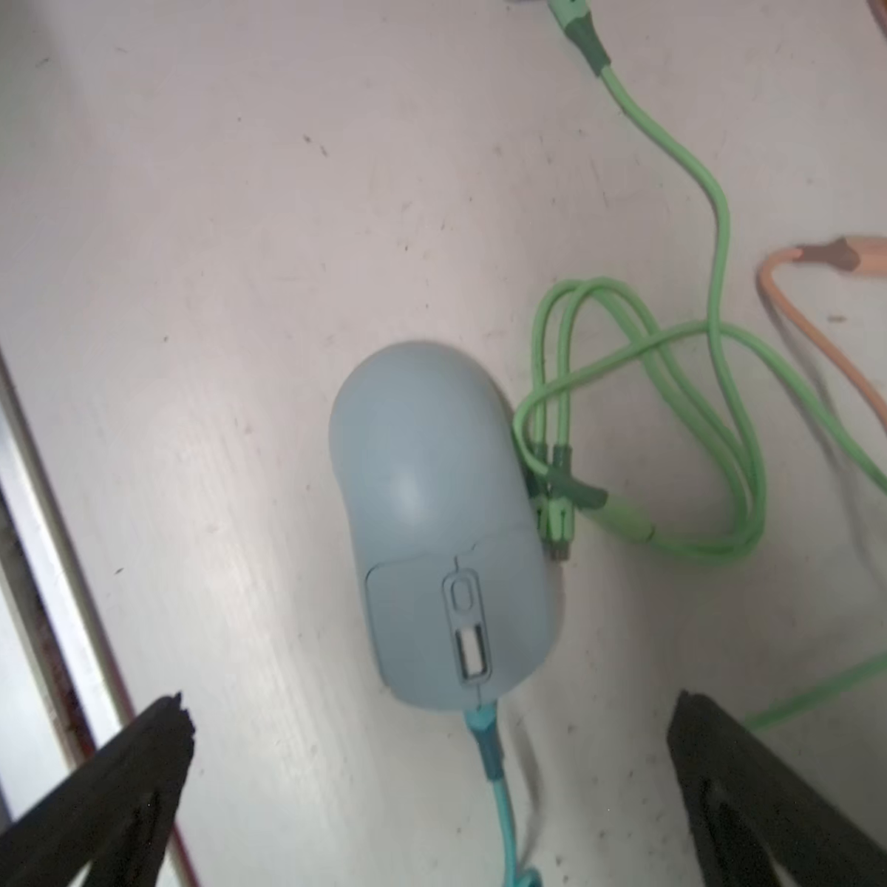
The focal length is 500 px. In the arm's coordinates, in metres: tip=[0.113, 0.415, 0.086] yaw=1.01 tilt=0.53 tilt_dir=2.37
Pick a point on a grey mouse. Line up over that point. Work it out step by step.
Grey mouse: at (449, 559)
Where the gripper would land: (417, 642)
Gap right in the picture ≈ 0.009 m
Gap up in the picture ≈ 0.021 m
Picture right, in the arm's axes = (cos(yaw), sin(yaw)) = (cos(1.01), sin(1.01)) = (0.532, 0.847)
Picture up, in the arm's axes = (-sin(yaw), cos(yaw)) = (-0.847, 0.532)
Move = gap right × picture right + gap up × picture up = 0.009 × (0.532, 0.847) + 0.021 × (-0.847, 0.532) = (-0.013, 0.019) m
Target = tip + move = (0.113, 0.415) + (-0.013, 0.019) = (0.100, 0.434) m
Distance to move = √((-0.013)² + 0.019²) = 0.023 m
Lined up already (within 0.02 m)? 0.023 ≥ 0.02, so no
